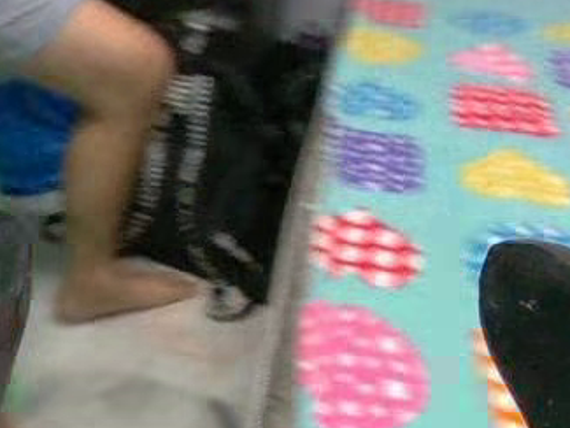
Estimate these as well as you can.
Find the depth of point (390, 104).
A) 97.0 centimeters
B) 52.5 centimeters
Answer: A) 97.0 centimeters
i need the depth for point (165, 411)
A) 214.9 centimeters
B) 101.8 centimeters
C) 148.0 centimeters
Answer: B) 101.8 centimeters
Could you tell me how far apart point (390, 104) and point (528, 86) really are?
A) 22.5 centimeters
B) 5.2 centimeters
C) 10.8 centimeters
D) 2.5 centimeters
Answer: A) 22.5 centimeters
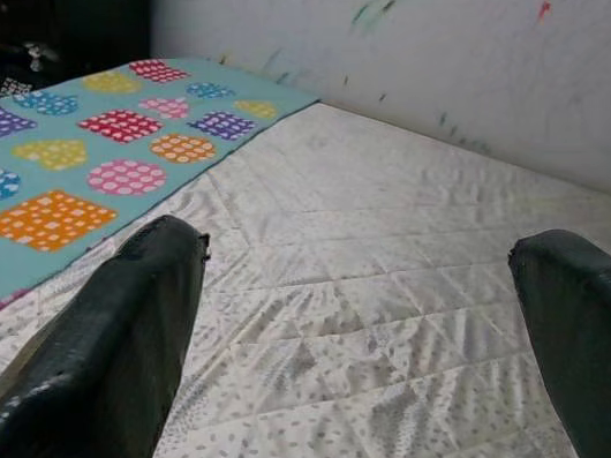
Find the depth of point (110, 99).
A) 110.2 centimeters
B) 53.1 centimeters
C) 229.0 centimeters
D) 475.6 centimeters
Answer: A) 110.2 centimeters
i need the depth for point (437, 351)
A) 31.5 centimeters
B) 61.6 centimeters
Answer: B) 61.6 centimeters
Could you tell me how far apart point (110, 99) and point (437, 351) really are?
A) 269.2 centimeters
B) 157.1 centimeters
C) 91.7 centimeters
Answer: C) 91.7 centimeters
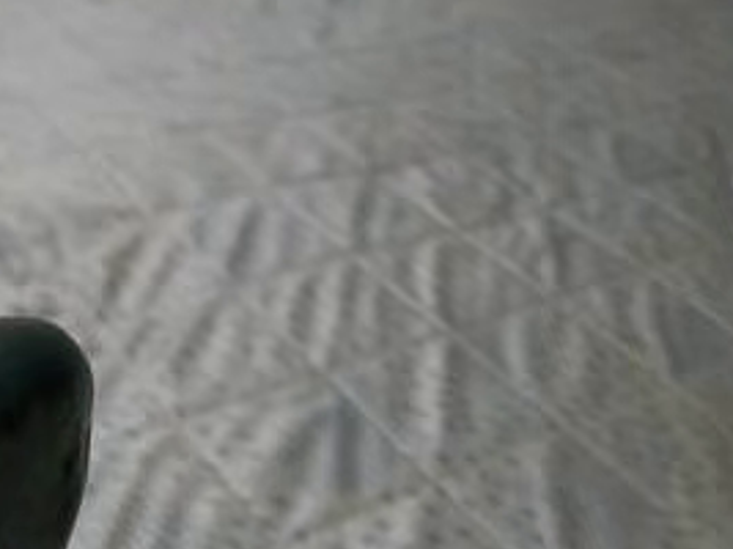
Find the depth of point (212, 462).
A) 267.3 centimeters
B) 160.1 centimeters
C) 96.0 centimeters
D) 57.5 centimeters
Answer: D) 57.5 centimeters
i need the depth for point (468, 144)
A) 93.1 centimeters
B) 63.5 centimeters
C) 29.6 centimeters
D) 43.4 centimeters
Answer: A) 93.1 centimeters
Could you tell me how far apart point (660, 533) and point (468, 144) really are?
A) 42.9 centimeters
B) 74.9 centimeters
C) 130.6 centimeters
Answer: A) 42.9 centimeters
